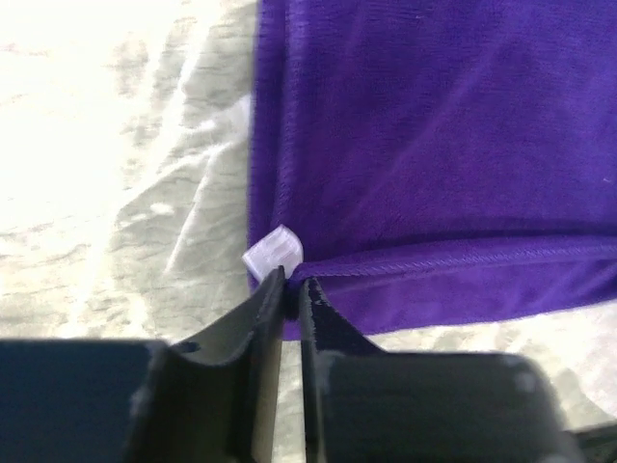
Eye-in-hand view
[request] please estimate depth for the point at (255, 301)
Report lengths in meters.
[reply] 0.107 m
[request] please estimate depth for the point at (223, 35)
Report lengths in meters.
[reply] 0.139 m
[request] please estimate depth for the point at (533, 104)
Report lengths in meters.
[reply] 0.188 m
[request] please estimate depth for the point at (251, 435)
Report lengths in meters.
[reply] 0.069 m
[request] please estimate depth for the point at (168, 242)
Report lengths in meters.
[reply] 0.165 m
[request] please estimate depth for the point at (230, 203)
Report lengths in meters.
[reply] 0.166 m
